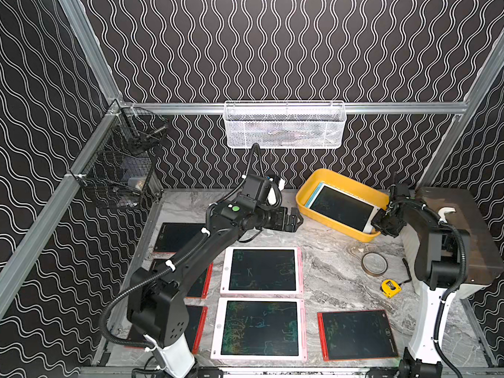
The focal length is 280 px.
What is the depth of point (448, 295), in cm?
60.4
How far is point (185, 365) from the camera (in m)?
0.633
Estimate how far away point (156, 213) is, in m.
1.163
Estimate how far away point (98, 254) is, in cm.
85.8
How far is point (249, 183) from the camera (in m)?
0.642
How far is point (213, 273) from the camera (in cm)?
97.3
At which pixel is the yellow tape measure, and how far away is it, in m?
(390, 288), 0.918 m
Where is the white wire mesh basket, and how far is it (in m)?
(251, 124), 1.298 m
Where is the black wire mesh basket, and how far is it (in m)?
(120, 168), 0.918 m
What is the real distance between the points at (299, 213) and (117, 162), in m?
0.677
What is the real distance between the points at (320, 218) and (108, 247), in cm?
74.2
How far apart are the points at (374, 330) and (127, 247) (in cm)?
90.7
